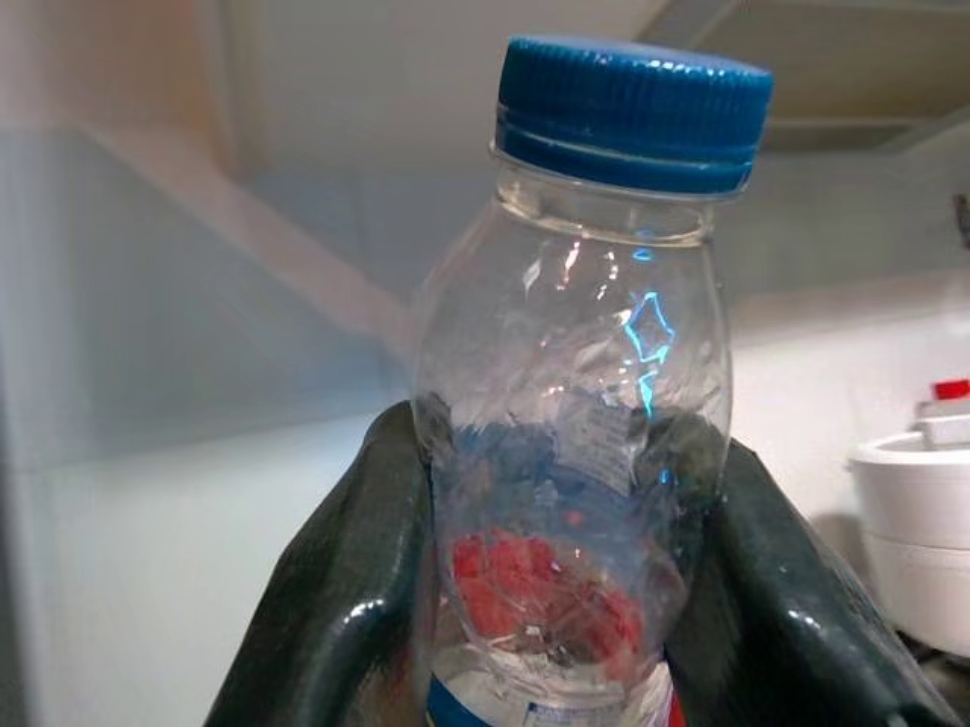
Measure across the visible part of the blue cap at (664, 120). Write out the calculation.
Physical size ≈ 2.7 cm
Edges: (499, 93), (760, 136)
Size in the image = √((760 − 499)² + (136 − 93)²) = 265 px
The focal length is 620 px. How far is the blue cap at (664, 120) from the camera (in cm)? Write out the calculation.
Distance from the camera = focal length × physical size ÷ size in the image = 620 × 2.7 ÷ 265 = 6.3 cm
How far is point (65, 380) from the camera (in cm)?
46.1
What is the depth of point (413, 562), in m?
0.062
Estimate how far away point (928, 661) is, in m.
0.533
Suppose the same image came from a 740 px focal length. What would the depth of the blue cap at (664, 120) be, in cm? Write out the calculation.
Distance from the camera = focal length × physical size ÷ size in the image = 740 × 2.7 ÷ 265 = 7.5 cm
